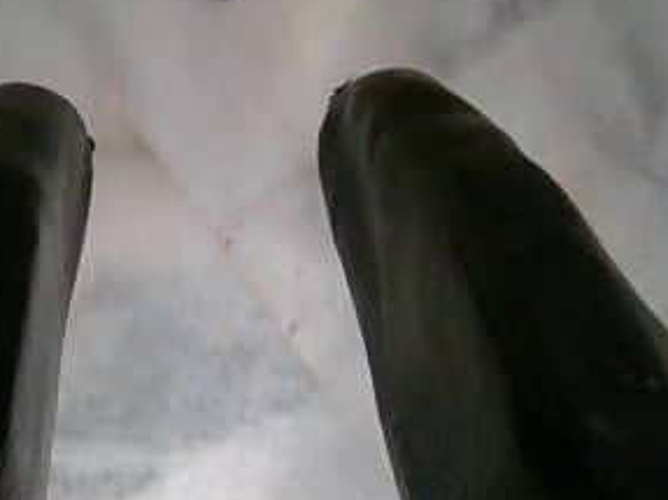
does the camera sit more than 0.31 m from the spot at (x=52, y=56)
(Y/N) Y
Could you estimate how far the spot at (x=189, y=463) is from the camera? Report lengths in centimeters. Roughly 66.2 cm from the viewpoint.
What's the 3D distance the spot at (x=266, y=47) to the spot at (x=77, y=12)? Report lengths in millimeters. It comes to 136 mm.
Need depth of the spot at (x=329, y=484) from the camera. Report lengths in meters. Looks like 0.694 m.
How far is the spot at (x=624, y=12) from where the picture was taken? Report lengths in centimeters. It's about 78.6 cm away.
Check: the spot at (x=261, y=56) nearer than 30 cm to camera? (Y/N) N
